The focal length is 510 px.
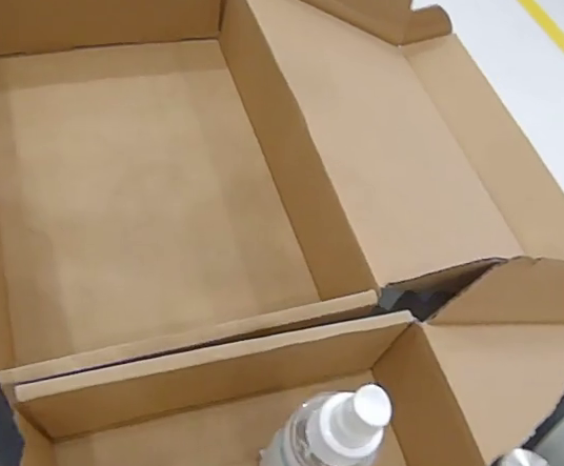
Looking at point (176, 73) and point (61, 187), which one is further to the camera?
point (176, 73)

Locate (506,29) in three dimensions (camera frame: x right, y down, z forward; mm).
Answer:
(763, -689, 1848)

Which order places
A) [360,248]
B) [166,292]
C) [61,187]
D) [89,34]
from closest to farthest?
1. [360,248]
2. [166,292]
3. [61,187]
4. [89,34]

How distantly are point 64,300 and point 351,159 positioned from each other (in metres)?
0.211

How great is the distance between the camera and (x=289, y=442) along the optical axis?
0.691ft

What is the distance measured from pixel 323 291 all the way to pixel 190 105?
0.654 ft

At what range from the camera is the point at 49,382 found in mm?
225

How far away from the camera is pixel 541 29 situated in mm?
1902

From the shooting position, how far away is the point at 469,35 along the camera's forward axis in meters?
1.764

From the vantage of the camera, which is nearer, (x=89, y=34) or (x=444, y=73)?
(x=89, y=34)

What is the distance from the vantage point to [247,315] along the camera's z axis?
13.18 inches

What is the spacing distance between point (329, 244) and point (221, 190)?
0.104 m

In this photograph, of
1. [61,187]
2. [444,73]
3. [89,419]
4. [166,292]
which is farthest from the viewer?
[444,73]

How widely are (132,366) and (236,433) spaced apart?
0.088 metres

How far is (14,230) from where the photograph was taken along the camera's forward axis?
341mm

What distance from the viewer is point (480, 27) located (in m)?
1.808

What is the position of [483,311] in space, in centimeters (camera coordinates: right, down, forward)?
(11.8, 4.7, 29.5)

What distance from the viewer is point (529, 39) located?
1.843 metres

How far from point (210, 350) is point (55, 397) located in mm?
76

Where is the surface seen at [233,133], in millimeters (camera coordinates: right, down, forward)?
(-42, -79, 428)

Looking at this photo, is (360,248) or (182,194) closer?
(360,248)

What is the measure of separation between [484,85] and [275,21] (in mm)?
235

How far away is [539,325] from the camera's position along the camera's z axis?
344 mm
